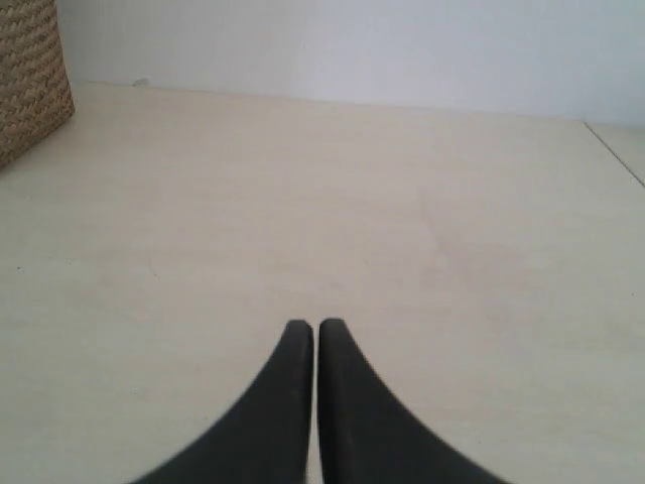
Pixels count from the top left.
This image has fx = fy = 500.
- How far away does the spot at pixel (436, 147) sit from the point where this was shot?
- Roughly 0.567 meters
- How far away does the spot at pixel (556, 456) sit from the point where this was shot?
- Roughly 0.271 meters
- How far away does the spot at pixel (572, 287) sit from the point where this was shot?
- Roughly 0.386 meters
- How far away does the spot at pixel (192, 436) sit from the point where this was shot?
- Roughly 0.263 meters
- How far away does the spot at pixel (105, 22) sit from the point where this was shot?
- Roughly 0.585 meters
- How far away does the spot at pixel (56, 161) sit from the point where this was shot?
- Roughly 0.475 meters
